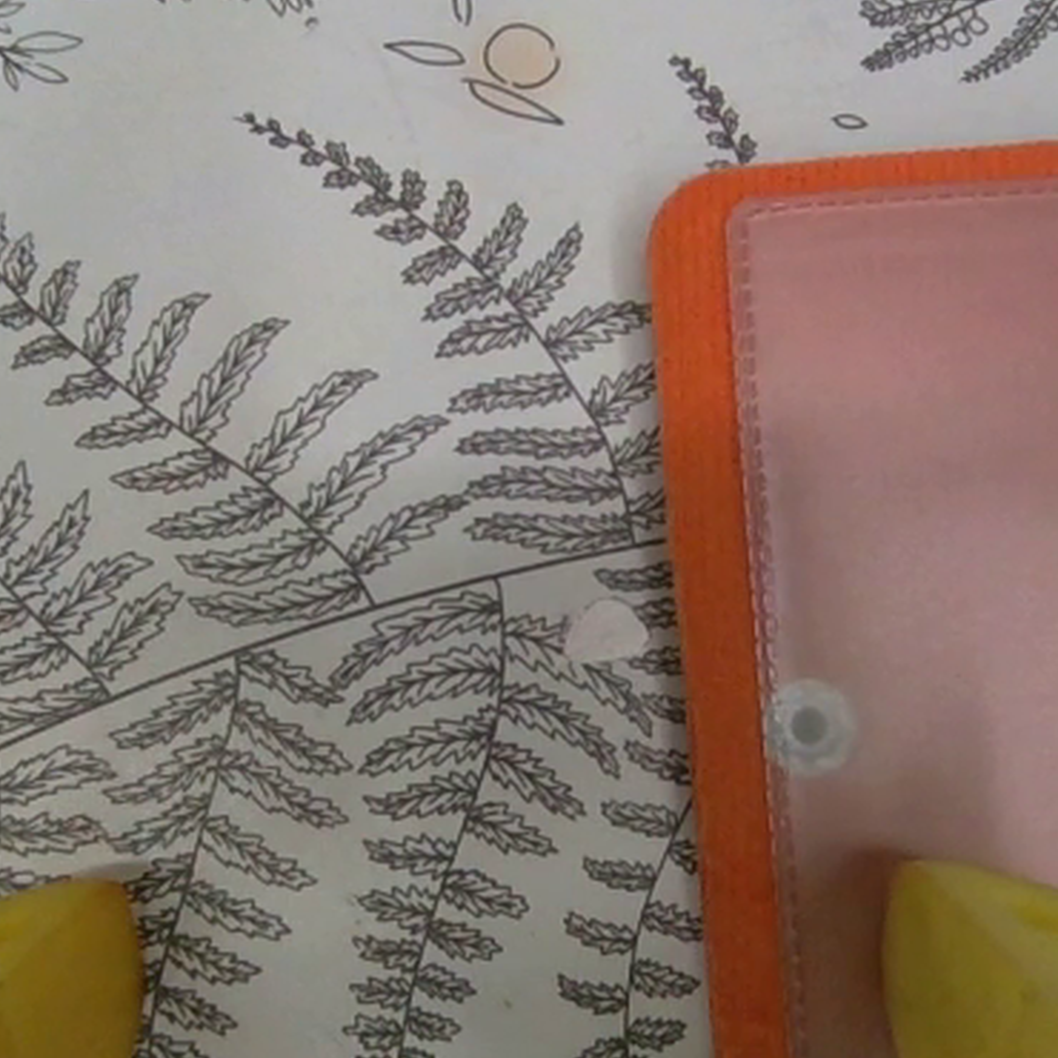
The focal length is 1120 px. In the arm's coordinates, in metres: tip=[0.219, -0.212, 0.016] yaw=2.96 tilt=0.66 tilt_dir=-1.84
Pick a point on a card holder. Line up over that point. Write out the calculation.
Card holder: at (1005, 401)
Where the gripper would land: (508, 920)
Error right in the image: about 0.047 m
Error up in the image: about 0.045 m
Image right, in the arm's axes = (cos(yaw), sin(yaw)) = (cos(2.96), sin(2.96)) = (-0.984, 0.181)
Image up, in the arm's axes = (-sin(yaw), cos(yaw)) = (-0.181, -0.984)
Move = error right * image right + error up * image up = 0.047 * (-0.984, 0.181) + 0.045 * (-0.181, -0.984) = (-0.054, -0.036) m
Target = tip + move = (0.219, -0.212) + (-0.054, -0.036) = (0.165, -0.248) m
Distance to move = sqrt((-0.054)^2 + (-0.036)^2) = 0.065 m
Lined up to begin with (within 0.02 m)? 0.065 >= 0.02, so no
